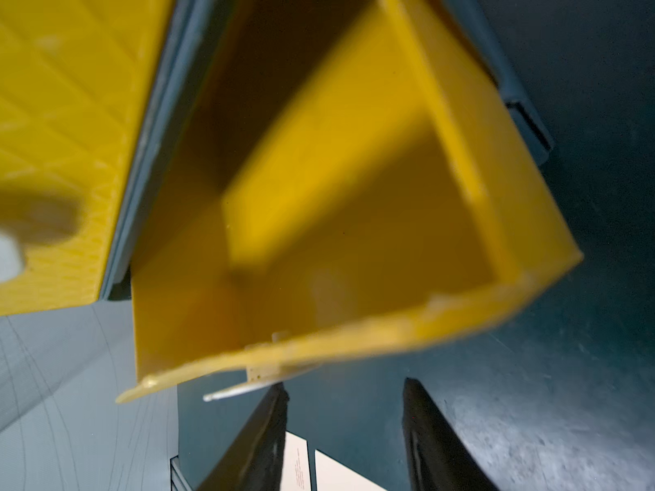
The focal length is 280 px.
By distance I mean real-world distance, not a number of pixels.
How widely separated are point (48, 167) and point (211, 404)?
477mm

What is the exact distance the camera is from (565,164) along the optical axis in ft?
0.41

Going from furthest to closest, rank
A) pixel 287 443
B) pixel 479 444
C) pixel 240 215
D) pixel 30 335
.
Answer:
1. pixel 30 335
2. pixel 287 443
3. pixel 240 215
4. pixel 479 444

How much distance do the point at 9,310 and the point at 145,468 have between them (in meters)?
0.68

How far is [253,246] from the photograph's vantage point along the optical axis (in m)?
0.19

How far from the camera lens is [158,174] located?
0.257ft

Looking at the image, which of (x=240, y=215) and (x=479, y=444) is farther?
(x=240, y=215)

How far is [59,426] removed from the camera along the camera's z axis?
53.3 cm

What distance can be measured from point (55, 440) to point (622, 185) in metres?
0.83

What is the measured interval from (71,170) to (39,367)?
68.1 centimetres

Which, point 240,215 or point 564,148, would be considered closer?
point 564,148

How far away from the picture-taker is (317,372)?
25.7cm

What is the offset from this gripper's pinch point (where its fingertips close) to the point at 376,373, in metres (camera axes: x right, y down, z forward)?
(0.033, 0.041, 0.112)

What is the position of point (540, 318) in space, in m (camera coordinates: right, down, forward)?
(0.105, 0.034, 0.133)

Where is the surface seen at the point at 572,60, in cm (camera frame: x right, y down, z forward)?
(11.4, -8.1, 12.3)

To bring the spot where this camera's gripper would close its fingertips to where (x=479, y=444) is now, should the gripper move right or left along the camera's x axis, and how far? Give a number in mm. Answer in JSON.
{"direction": "right", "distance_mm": 81}

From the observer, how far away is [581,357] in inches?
4.79

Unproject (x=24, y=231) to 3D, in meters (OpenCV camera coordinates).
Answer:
(-0.088, -0.004, 0.083)

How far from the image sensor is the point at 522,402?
0.455ft

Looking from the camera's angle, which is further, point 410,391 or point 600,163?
point 600,163

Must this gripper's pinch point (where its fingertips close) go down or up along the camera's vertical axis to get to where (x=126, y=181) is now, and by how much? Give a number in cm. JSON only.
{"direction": "up", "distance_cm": 6.5}

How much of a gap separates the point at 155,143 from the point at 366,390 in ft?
0.68

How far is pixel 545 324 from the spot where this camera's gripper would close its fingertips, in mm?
109

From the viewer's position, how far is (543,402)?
0.13m

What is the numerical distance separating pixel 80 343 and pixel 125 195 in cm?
66.0

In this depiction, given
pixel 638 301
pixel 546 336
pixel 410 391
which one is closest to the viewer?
pixel 410 391

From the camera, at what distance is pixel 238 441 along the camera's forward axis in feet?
0.23
